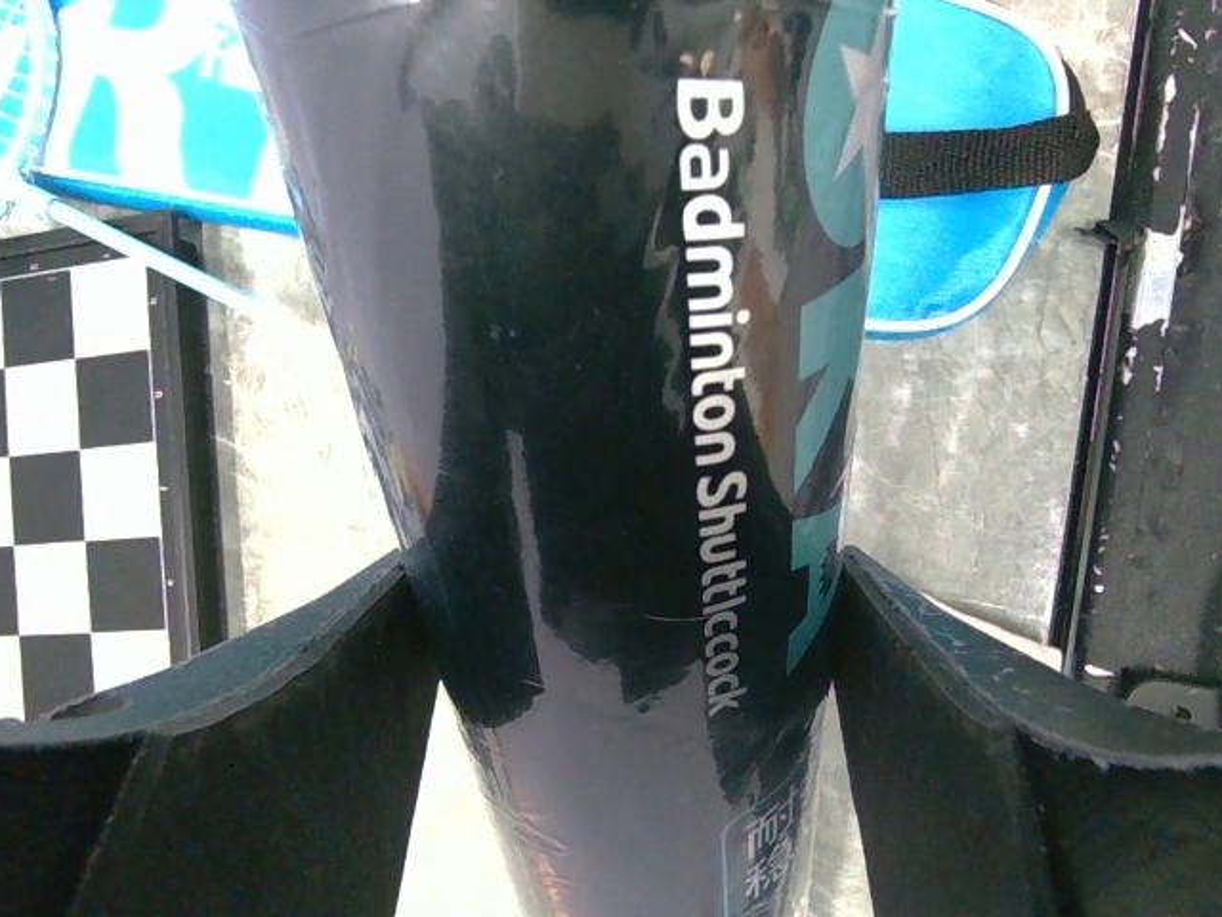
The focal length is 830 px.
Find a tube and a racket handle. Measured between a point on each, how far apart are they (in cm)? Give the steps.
Tube: pixel (581, 167), depth ~ 6.9 cm
Racket handle: pixel (237, 300), depth ~ 30.1 cm
Offset across the image ~ 15.7 cm
Depth offset = 30.1 - 6.9 = 23.2 cm
Total distance = sqrt(offset across the image**2 + depth offset**2) = sqrt(15.7**2 + 23.2**2) = 28.0 cm
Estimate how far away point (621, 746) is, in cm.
11.1
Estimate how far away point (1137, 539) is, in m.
0.249
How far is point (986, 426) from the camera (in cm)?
26.0
